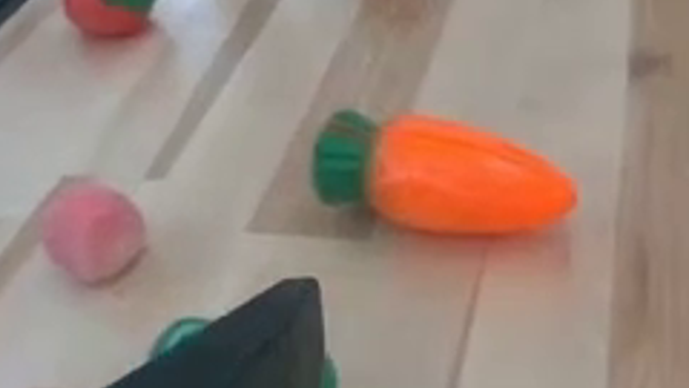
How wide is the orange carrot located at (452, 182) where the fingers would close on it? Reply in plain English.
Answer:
The orange carrot located at (452, 182) is roughly 3.7 centimeters across.
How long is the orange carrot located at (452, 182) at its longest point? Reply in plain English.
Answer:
Judging from the image, the orange carrot located at (452, 182) is about 9.0 centimeters long.
